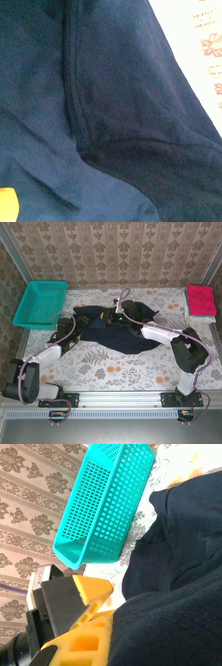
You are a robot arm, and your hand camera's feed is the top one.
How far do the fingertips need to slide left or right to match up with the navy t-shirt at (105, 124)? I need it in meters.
0.013 m to the left
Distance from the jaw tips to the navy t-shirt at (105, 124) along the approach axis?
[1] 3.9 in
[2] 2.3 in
1
